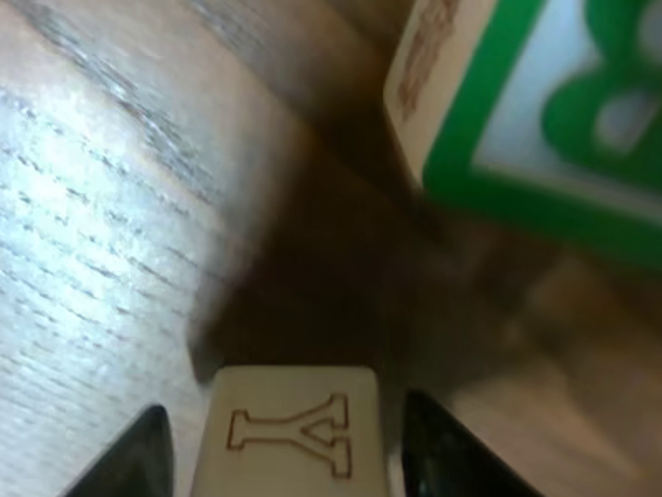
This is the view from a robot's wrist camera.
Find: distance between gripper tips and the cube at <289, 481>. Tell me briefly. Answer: Around 1.7 cm to the cube at <289, 481>.
